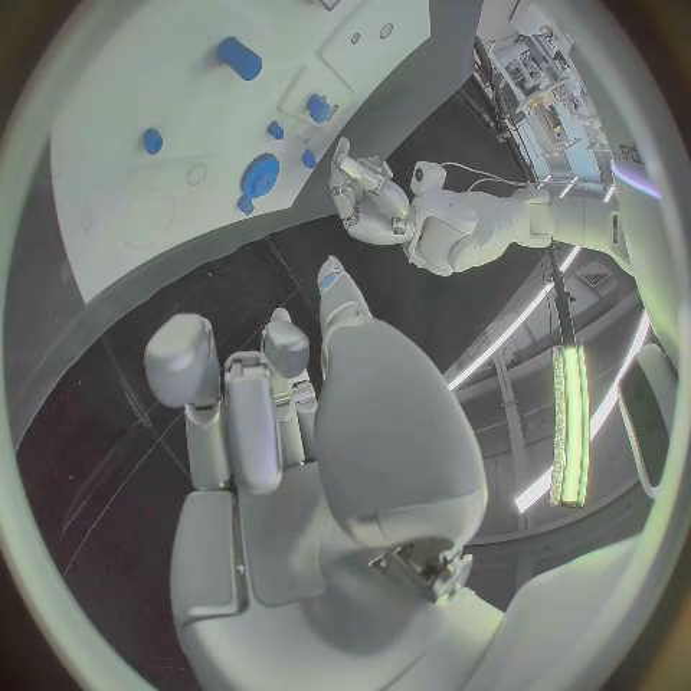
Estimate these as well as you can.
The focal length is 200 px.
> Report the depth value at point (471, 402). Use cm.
236.0
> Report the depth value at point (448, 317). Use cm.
111.2
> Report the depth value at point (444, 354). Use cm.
120.0
